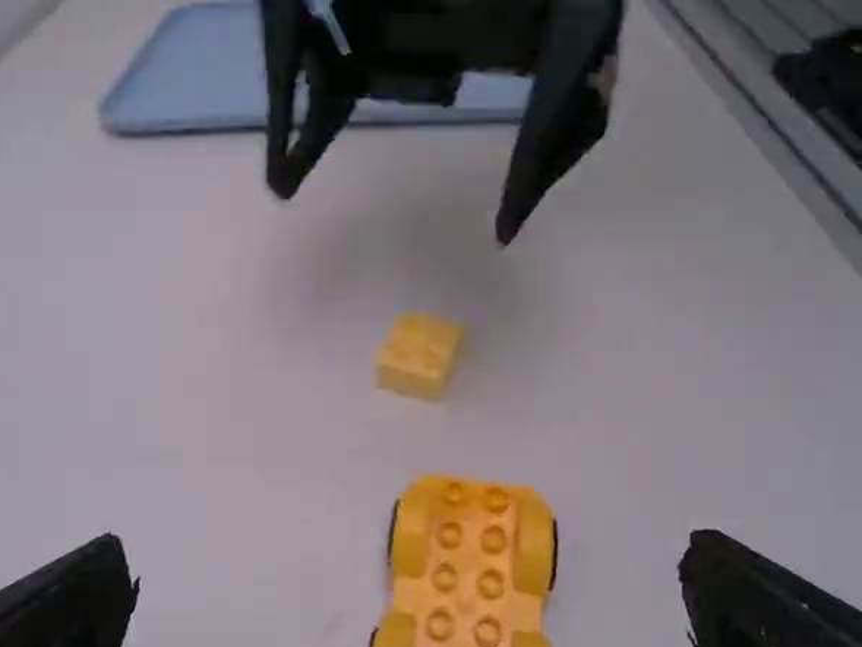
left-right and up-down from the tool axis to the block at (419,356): right by 0.2 in / down by 1.8 in
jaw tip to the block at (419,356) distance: 7.1 in
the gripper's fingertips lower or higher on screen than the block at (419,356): lower
